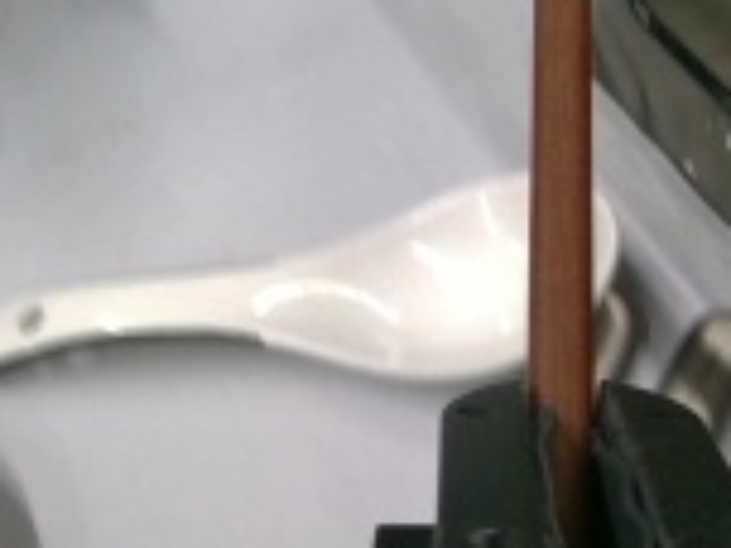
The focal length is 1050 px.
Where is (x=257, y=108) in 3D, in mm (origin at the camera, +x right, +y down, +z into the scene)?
(-25, -38, 254)

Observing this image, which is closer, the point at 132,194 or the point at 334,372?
the point at 334,372

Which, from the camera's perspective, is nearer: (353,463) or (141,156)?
(353,463)

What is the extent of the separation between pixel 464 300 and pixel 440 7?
10.0cm

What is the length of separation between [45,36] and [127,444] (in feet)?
0.436

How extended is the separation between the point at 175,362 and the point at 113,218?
45 millimetres

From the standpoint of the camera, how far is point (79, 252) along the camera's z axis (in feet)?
0.781

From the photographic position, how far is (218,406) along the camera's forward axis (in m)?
0.204

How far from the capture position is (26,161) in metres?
0.260

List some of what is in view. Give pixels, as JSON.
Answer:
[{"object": "brown chopstick", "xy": [560, 103]}]

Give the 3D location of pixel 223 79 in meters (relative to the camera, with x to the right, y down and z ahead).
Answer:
(-0.033, -0.046, 0.262)

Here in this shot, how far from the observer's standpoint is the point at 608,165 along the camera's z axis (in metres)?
0.219

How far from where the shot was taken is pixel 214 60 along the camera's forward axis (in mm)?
268

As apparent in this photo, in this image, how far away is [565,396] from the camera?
9.6 centimetres

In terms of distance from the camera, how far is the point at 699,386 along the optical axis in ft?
0.591

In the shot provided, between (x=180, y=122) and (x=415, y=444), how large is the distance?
108mm

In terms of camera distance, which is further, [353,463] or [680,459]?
[353,463]

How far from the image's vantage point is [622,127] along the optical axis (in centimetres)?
22.4
